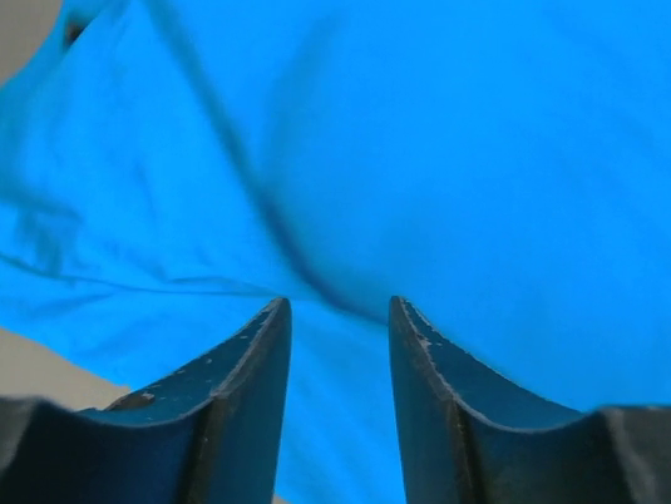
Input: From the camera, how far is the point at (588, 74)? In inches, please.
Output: 9.8 in.
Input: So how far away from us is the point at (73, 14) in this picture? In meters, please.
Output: 0.274 m.
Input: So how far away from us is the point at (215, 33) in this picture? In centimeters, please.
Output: 26.5 cm.
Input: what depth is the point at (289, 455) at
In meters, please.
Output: 0.250 m.
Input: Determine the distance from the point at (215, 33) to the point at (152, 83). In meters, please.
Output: 0.043 m.
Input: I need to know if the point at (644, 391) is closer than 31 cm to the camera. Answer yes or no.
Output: Yes.
